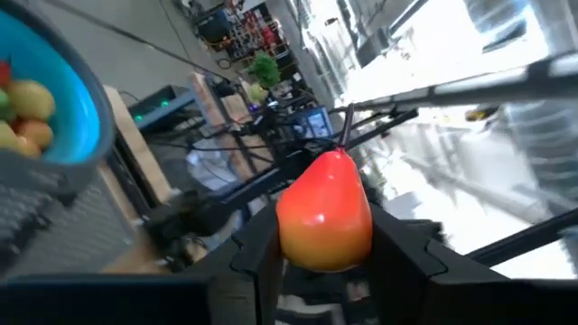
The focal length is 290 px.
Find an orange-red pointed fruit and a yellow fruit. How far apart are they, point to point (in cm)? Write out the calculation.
Orange-red pointed fruit: at (323, 213), depth ≈ 7.8 cm
Yellow fruit: at (31, 97), depth ≈ 31.8 cm
Offset in the image plane ≈ 30.7 cm
Depth offset = 31.8 - 7.8 = 24.0 cm
Distance = sqrt(offset in the image plane^2 + depth offset^2) = sqrt(30.7^2 + 24.0^2) = 39.0 cm
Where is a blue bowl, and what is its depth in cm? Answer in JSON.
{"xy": [49, 63], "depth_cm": 34.5}
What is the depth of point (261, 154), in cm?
194.4
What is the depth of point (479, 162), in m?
3.016
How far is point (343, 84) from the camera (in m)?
4.734
